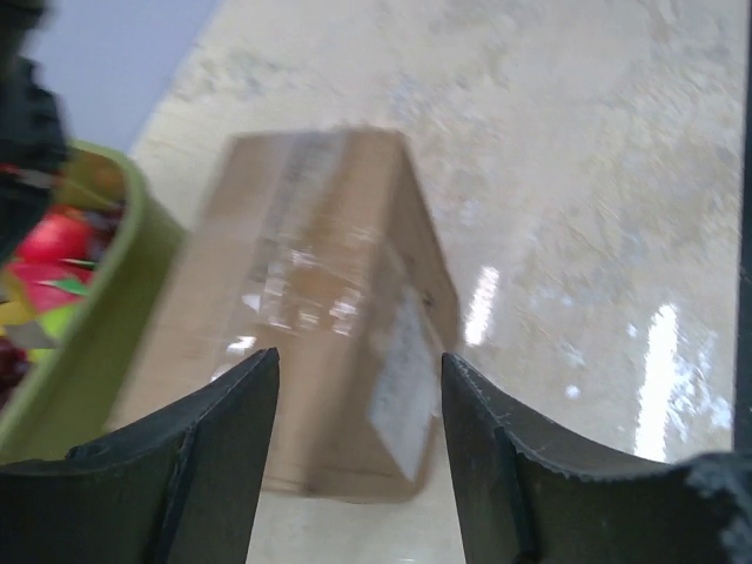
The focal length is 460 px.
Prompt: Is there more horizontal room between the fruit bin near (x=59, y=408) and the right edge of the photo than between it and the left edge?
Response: Yes

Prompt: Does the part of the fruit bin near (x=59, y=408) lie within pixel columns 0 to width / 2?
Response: Yes

